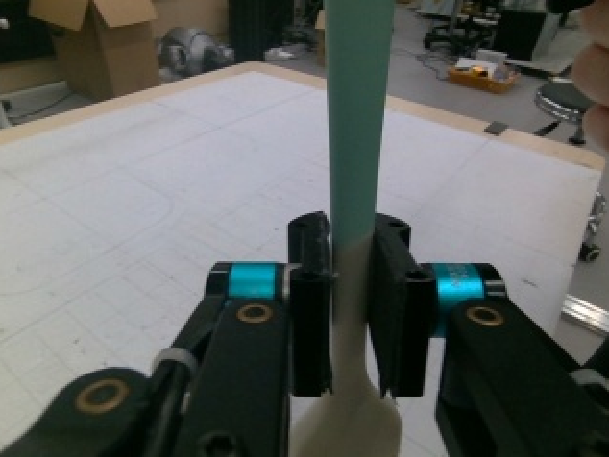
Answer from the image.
**So how much further back is pixel x=116, y=73 than pixel x=573, y=89, then?
a. 81.5 cm
b. 363.5 cm
c. 172.1 cm**
a. 81.5 cm

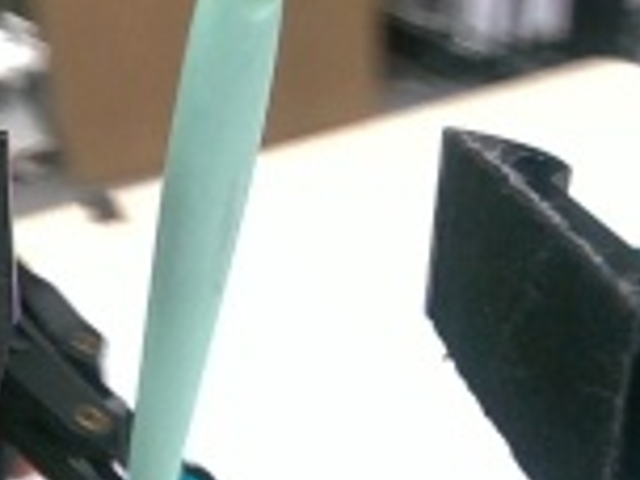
**So how much further back is pixel x=418, y=94 than pixel x=317, y=423, then?
a. 66.1 cm
b. 92.8 cm
c. 130.4 cm
d. 183.1 cm**
d. 183.1 cm

